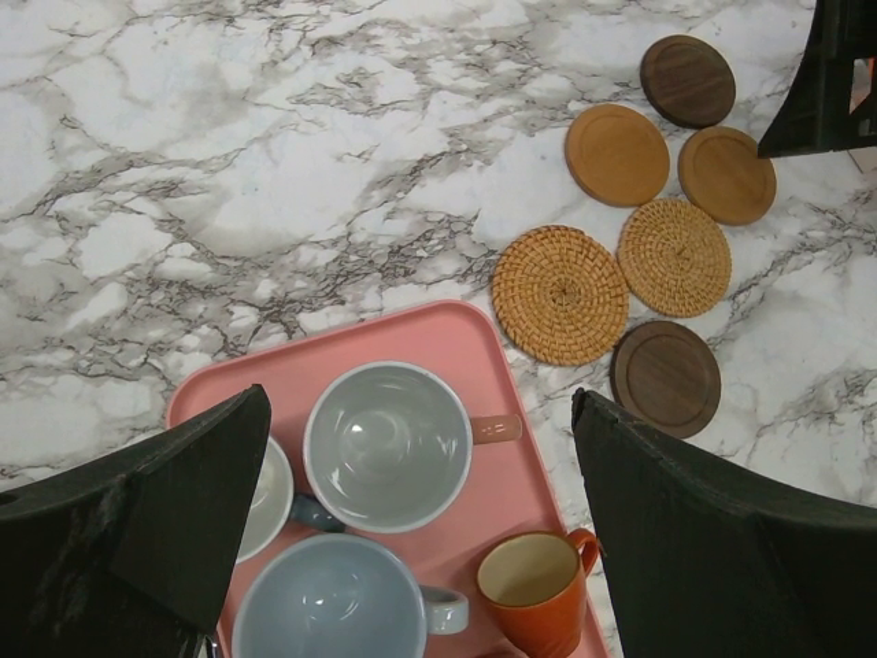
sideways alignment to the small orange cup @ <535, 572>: right by 6 centimetres
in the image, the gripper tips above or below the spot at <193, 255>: below
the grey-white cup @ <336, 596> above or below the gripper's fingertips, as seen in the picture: below
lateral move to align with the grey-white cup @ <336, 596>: left by 5 centimetres
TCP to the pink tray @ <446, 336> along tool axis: 16 centimetres
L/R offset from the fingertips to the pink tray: right by 1 centimetre
